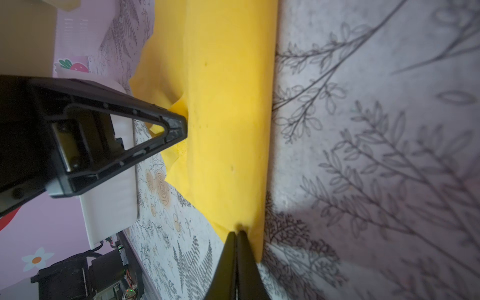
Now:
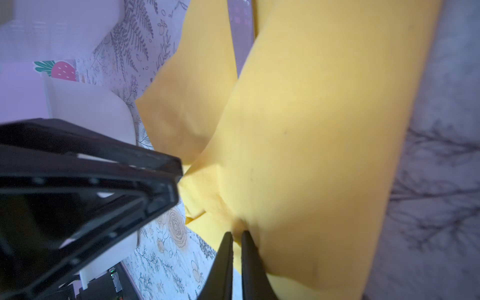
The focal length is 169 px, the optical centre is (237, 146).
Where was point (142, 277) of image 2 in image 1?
[142, 247]
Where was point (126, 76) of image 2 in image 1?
[123, 64]
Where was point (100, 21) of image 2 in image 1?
[99, 16]
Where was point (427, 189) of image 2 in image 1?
[289, 95]
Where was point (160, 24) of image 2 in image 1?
[142, 13]
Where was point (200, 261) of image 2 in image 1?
[178, 211]
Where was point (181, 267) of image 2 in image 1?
[167, 223]
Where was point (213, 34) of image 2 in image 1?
[171, 10]
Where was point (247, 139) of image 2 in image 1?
[190, 86]
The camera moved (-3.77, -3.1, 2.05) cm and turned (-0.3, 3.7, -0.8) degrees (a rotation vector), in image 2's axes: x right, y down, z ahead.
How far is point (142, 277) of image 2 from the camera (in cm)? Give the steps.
Same point in image 1: (142, 247)
Lens distortion: small, but non-square pixels can throw off triangulation
Depth ≈ 26.8 cm
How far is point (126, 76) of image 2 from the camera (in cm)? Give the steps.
Same point in image 1: (123, 64)
Lens distortion: small, but non-square pixels can throw off triangulation
Depth ≈ 19.7 cm
